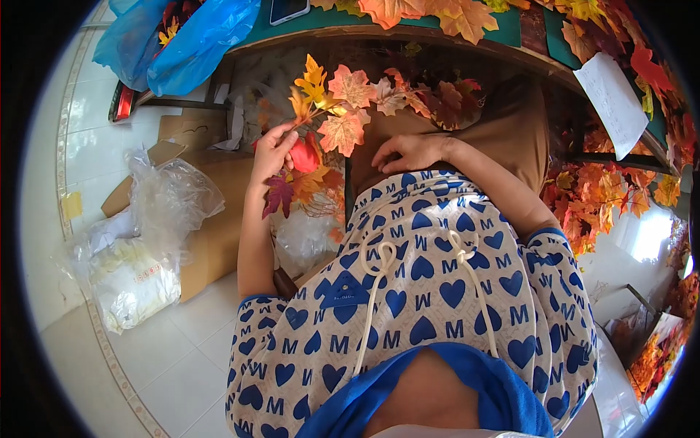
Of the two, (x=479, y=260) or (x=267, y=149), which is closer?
(x=479, y=260)

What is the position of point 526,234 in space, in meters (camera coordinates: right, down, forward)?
(0.244, 0.020, 0.276)

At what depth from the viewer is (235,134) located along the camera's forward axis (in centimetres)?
120.1

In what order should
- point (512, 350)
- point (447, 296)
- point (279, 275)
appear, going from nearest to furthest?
1. point (512, 350)
2. point (447, 296)
3. point (279, 275)

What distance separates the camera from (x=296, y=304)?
0.797ft

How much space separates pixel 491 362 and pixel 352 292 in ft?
0.504

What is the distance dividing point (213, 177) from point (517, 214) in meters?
1.187

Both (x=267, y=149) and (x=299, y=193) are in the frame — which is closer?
(x=267, y=149)

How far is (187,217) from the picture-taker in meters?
0.630

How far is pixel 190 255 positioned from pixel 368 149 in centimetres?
80.0

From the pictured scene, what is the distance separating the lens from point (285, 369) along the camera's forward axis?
0.178 meters

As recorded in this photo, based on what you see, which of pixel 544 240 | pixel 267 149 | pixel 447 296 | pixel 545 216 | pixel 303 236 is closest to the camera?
pixel 447 296

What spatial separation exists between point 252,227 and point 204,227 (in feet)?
2.063

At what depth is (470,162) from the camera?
30.2 cm

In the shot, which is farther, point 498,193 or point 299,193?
point 299,193

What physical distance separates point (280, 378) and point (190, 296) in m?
1.069

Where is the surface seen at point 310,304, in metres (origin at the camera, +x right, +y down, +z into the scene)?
(-0.062, 0.096, 0.244)

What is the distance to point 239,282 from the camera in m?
0.353

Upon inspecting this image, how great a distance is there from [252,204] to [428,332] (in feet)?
1.115

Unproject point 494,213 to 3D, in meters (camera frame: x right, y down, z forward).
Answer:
(0.177, -0.011, 0.270)

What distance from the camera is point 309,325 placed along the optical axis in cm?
22.4

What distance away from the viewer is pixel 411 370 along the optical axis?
16.2 cm

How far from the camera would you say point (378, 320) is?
191 mm
